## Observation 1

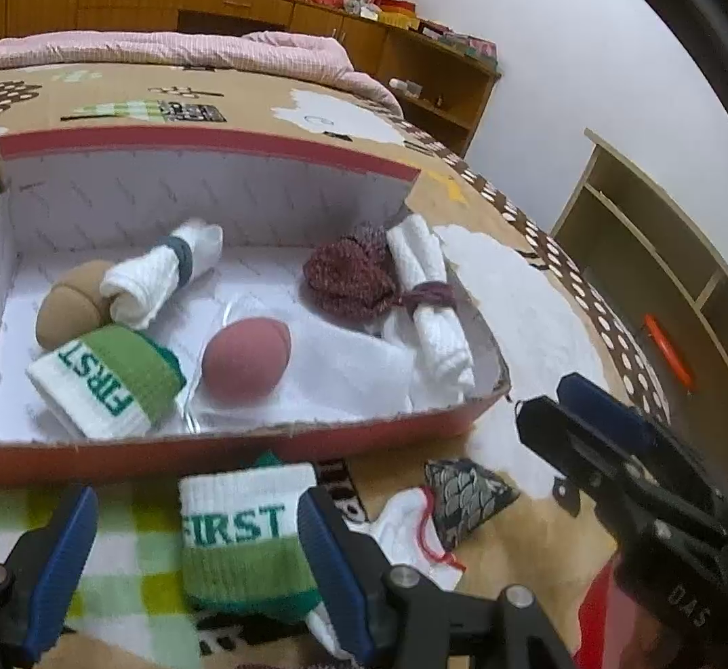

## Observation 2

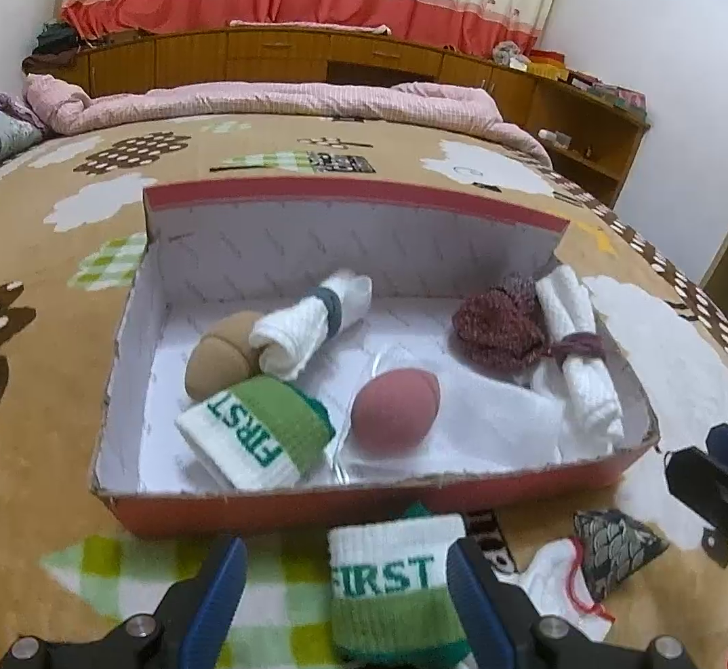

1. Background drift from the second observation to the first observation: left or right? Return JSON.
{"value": "left"}
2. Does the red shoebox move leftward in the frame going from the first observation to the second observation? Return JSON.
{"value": "no"}
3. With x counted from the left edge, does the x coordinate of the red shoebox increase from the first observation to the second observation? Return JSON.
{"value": "yes"}
